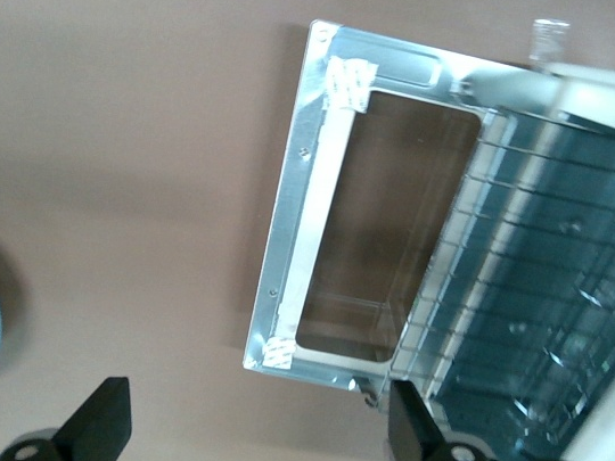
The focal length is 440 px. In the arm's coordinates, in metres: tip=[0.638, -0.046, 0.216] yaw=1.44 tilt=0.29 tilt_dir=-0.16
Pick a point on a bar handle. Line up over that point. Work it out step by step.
Bar handle: at (321, 199)
Where the gripper would land: (284, 197)
Offset right in the picture ≈ 0.028 m
Offset up in the picture ≈ -0.002 m
Picture right, in the arm's axes = (cos(yaw), sin(yaw)) = (cos(1.44), sin(1.44)) = (0.130, 0.991)
Picture up, in the arm's axes = (-sin(yaw), cos(yaw)) = (-0.991, 0.130)
Move = offset right · picture right + offset up · picture up = 0.028 · (0.130, 0.991) + (-0.002) · (-0.991, 0.130) = (0.006, 0.027) m
Goal = tip + move = (0.638, -0.046) + (0.006, 0.027) = (0.644, -0.019) m
Length of the move = √(0.006² + 0.027²) = 0.028 m
Lined up to begin with (within 0.02 m)? 0.028 ≥ 0.02, so no
